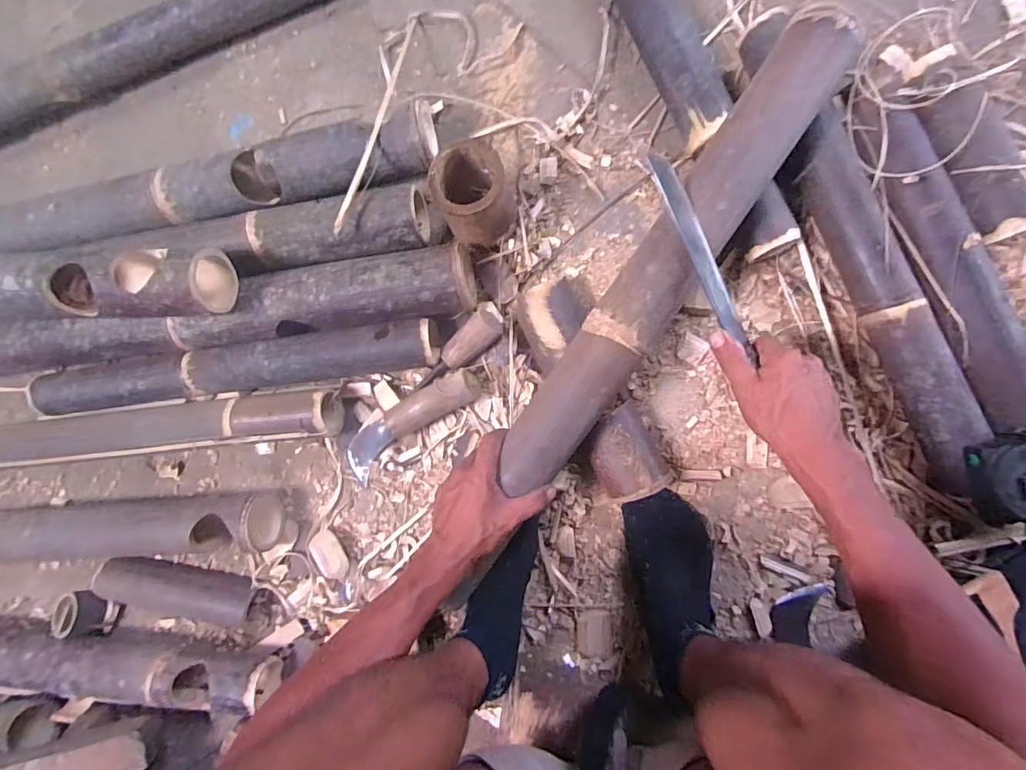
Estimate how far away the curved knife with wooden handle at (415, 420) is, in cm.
62.2
